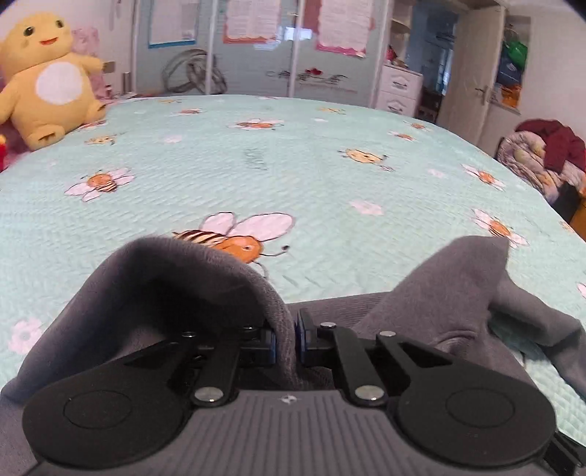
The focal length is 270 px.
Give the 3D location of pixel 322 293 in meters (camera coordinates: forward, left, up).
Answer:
(0.272, -0.034, -0.045)

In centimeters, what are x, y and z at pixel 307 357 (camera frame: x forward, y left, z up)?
(10.2, -0.7, -4.3)

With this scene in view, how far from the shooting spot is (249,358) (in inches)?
3.69

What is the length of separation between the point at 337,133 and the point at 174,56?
181.8 centimetres

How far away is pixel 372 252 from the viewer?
33.2 cm

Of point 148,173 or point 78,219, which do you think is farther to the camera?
point 148,173

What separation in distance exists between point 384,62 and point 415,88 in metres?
0.36

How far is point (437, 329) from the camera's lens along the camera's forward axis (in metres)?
0.19

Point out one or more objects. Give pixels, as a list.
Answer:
- yellow plush toy (47, 80)
- sweater (176, 292)

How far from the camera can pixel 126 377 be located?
0.198 ft

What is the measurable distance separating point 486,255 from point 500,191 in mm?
632

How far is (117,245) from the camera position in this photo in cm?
29.1

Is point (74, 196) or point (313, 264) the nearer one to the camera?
point (313, 264)

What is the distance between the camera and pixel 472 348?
0.19 meters

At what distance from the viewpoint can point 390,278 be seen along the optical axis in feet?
0.98

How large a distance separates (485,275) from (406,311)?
0.11m

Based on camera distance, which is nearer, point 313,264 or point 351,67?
point 313,264

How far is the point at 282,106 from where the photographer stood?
1007 millimetres
